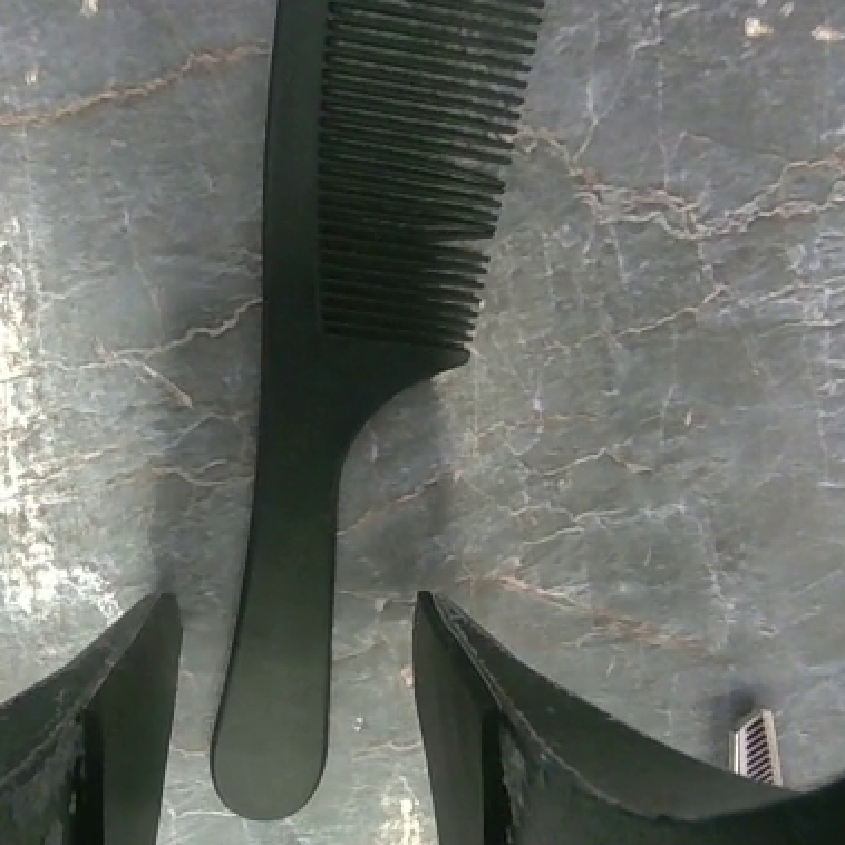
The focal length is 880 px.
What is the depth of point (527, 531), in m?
0.15
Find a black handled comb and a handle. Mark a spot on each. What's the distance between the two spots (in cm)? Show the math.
Black handled comb: at (404, 54), depth: about 12.2 cm
Handle: at (270, 734), depth: about 16.2 cm
Offset in the image plane: about 10.9 cm
Depth offset = 16.2 - 12.2 = 4.0 cm
Total distance = sqrt(offset in the image plane^2 + depth offset^2) = sqrt(10.9^2 + 4.0^2) = 11.6 cm
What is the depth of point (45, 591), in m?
0.15
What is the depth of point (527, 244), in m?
0.13
